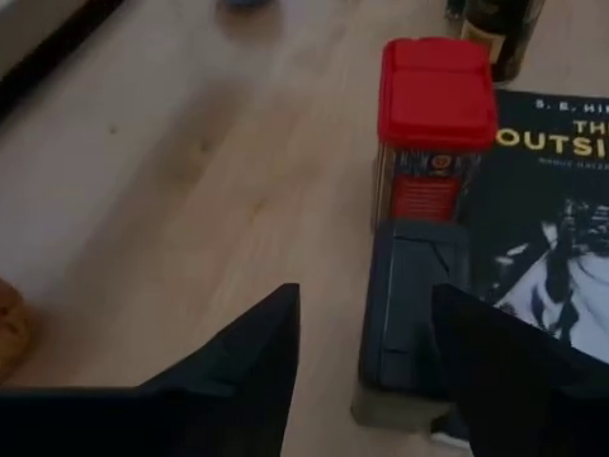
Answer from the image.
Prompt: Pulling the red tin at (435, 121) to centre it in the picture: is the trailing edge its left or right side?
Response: Right

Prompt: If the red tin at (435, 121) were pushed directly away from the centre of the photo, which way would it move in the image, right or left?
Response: Right

